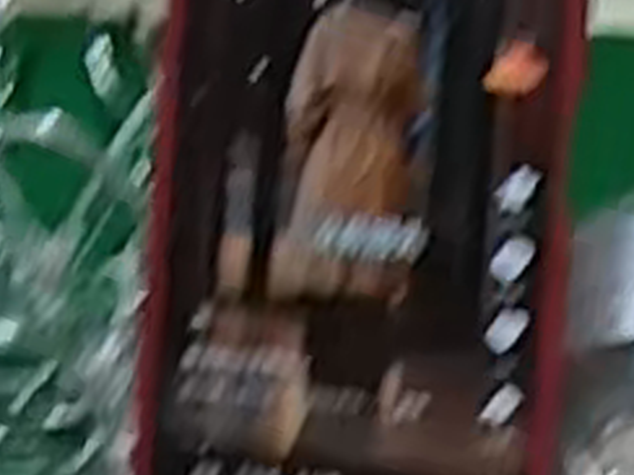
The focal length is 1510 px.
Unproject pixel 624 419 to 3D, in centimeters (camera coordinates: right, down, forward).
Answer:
(6.4, 3.8, 31.0)

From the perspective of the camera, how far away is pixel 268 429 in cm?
29.5

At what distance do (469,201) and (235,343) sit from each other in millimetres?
53

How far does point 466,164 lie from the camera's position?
0.947 feet

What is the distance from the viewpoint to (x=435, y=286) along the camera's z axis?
29.0 cm

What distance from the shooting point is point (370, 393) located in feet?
0.962

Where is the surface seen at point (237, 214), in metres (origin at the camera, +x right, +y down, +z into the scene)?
(-0.015, -0.005, 0.295)

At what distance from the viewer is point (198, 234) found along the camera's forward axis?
297 mm

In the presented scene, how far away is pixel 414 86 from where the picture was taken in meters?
0.289

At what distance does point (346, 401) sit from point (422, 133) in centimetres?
5.4

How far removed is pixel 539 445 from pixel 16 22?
0.641ft

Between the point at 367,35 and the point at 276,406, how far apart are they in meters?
0.074

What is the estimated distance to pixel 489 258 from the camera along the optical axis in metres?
0.288

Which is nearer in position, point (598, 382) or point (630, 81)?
point (598, 382)

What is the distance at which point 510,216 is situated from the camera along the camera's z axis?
28.7cm

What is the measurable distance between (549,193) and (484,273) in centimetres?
2.0

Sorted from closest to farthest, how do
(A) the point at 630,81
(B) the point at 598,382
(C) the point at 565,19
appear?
(C) the point at 565,19 < (B) the point at 598,382 < (A) the point at 630,81

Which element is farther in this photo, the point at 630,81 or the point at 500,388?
the point at 630,81

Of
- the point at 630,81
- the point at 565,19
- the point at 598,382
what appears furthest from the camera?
the point at 630,81

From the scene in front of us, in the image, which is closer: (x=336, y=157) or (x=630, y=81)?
(x=336, y=157)

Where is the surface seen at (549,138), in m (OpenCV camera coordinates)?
(0.044, -0.019, 0.285)

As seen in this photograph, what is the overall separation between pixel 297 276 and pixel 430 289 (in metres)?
0.026

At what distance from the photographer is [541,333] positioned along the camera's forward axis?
11.28 inches
